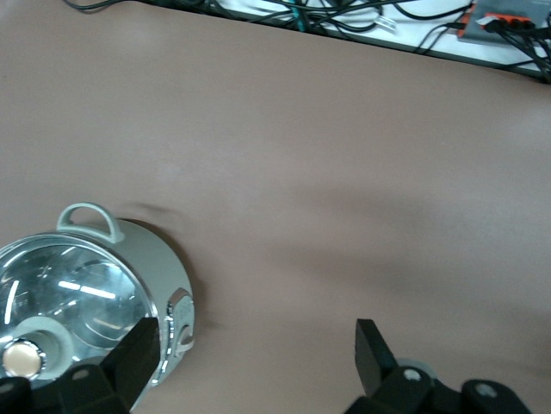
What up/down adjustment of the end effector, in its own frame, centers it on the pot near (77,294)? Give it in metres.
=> down 0.084
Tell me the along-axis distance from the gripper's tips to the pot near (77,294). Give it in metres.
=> 0.302
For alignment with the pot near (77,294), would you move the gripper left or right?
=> left
